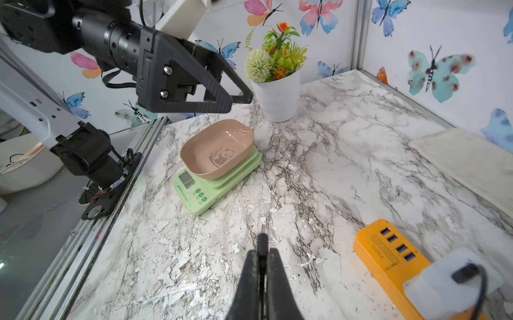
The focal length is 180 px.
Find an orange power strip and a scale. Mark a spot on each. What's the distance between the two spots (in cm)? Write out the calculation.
Orange power strip: pixel (394, 261), depth ≈ 20.2 cm
Scale: pixel (198, 191), depth ≈ 35.8 cm
Offset in the image plane ≈ 27.6 cm
Depth offset = 35.8 - 20.2 = 15.6 cm
Distance = √(offset in the image plane² + depth offset²) = √(27.6² + 15.6²) = 31.7 cm
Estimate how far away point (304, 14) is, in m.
0.55
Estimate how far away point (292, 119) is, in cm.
48.8
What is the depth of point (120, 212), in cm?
40.3
